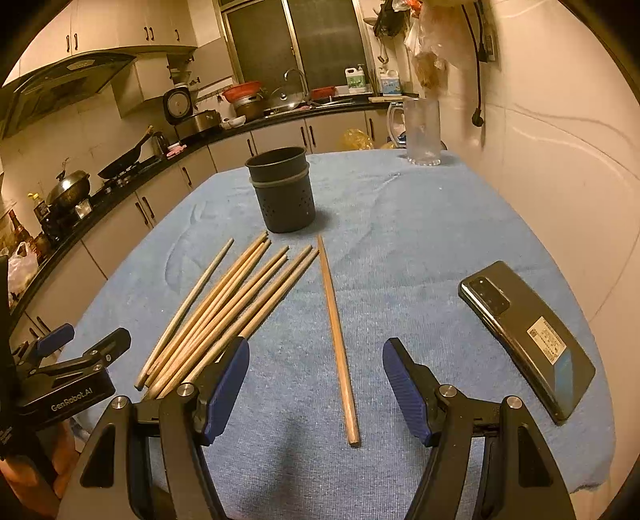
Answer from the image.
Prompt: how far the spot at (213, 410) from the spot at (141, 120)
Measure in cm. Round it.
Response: 218 centimetres

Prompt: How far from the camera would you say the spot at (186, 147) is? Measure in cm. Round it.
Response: 130 centimetres

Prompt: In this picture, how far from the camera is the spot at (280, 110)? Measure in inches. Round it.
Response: 66 inches

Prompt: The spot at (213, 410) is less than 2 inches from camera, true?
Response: no

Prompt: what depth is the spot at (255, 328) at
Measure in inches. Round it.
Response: 8 inches

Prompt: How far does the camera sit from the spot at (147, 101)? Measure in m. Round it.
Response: 1.06 metres

